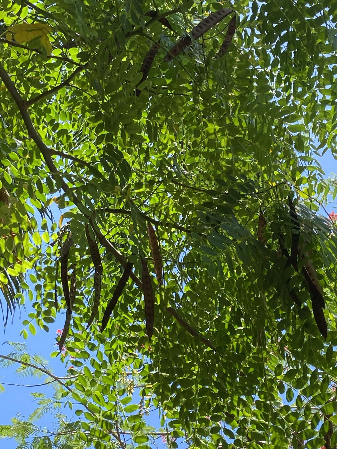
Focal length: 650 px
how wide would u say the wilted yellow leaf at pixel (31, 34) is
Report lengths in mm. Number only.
36

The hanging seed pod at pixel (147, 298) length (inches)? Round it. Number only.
6

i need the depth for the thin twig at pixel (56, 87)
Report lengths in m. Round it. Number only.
1.22

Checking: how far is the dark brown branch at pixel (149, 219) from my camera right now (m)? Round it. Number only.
1.28

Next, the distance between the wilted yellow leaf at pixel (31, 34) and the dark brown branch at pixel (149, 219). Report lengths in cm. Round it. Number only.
41

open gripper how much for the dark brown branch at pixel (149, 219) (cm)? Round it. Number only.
1

